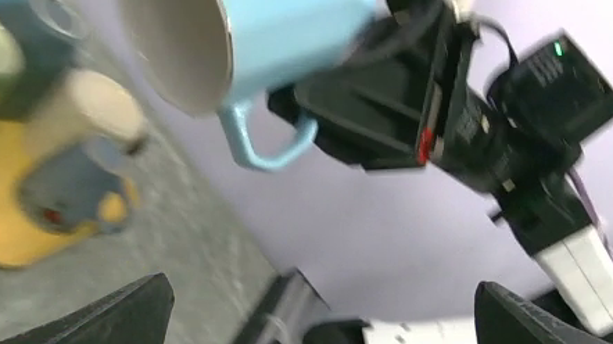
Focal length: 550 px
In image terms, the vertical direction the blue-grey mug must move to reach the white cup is up.
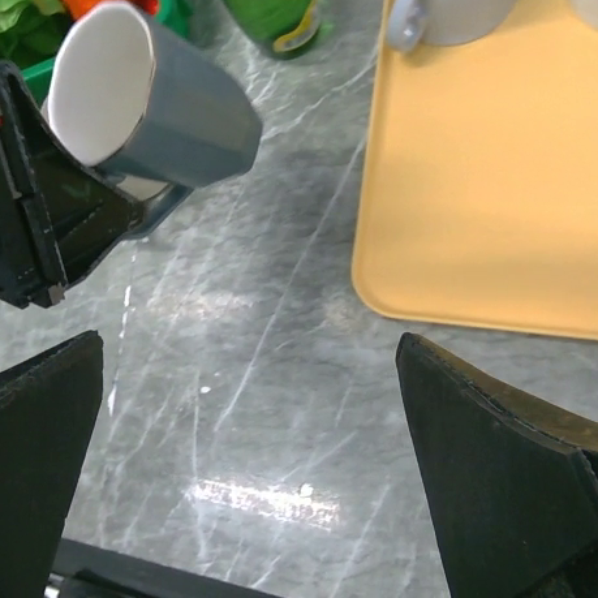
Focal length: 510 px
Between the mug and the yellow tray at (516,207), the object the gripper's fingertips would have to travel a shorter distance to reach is the yellow tray.
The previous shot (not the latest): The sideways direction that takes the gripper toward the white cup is left.
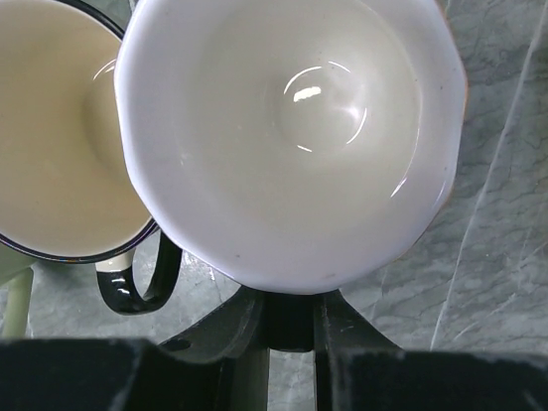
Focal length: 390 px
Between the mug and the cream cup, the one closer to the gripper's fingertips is the mug.
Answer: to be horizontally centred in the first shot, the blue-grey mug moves right.
